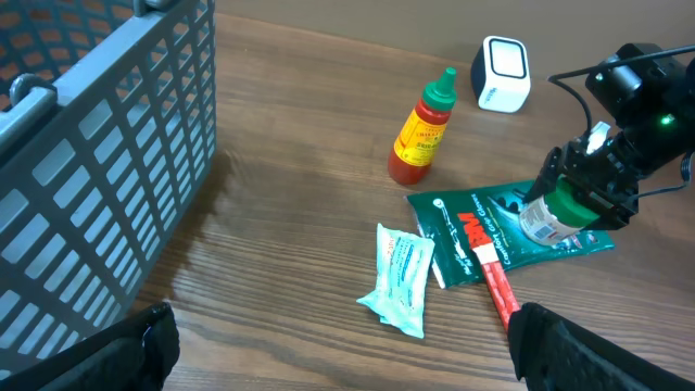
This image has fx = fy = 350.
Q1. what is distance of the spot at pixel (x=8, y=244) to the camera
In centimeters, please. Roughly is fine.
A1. Roughly 17 cm.

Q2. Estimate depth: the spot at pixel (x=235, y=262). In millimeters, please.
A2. Estimated at 415 mm.

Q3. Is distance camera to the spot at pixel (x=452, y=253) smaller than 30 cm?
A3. No

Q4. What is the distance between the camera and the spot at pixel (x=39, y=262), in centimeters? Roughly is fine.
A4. Approximately 20 cm.

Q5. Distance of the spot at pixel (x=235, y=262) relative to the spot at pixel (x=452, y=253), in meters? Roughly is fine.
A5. Just about 0.27 m.

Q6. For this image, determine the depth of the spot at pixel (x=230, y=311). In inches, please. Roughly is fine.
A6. 15 in or so.

